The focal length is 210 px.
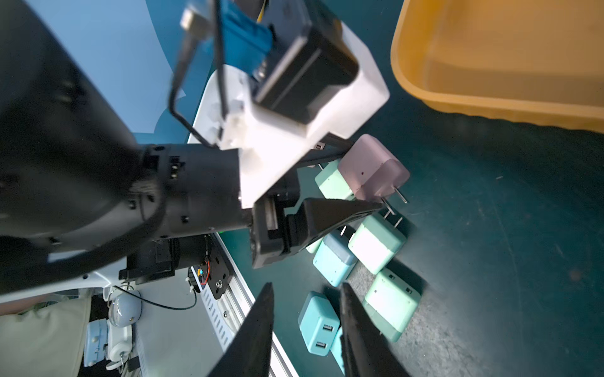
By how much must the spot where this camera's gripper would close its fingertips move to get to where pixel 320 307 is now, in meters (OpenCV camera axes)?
(0.016, 0.084, 0.145)

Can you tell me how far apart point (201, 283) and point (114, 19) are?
0.523 meters

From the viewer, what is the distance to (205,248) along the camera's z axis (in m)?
0.424

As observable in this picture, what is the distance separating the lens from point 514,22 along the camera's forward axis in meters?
0.185

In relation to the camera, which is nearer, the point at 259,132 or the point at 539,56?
the point at 259,132

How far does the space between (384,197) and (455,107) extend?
97 mm

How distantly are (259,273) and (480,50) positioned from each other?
0.382 metres

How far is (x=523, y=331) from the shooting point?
166 mm

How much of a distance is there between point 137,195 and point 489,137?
0.878ft

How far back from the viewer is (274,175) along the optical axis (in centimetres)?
9.9

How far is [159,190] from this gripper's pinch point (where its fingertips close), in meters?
0.090

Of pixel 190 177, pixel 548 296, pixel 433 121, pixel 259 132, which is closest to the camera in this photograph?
pixel 259 132

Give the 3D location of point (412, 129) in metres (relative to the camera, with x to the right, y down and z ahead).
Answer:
(0.121, -0.050, 0.230)

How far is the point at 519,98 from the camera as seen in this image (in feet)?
0.584

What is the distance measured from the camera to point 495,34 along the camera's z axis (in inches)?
7.57

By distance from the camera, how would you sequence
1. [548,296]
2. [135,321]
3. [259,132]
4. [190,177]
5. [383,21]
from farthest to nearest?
[135,321] → [383,21] → [548,296] → [190,177] → [259,132]

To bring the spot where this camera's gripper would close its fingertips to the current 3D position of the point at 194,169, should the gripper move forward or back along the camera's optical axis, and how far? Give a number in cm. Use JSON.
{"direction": "forward", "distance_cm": 2.0}

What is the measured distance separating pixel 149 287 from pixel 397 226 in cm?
71.3

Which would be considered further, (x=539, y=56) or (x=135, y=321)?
(x=135, y=321)

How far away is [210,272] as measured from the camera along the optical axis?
419 millimetres

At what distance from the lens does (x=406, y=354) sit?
21.2 centimetres

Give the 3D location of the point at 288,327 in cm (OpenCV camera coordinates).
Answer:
(-1.7, 19.7, 30.2)

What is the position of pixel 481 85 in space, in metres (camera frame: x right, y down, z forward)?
(0.166, -0.080, 0.195)

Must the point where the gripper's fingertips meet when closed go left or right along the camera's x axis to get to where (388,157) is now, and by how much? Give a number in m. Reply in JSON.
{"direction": "right", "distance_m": 0.064}

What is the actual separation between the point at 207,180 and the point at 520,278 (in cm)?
24.5

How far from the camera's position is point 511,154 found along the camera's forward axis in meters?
0.180
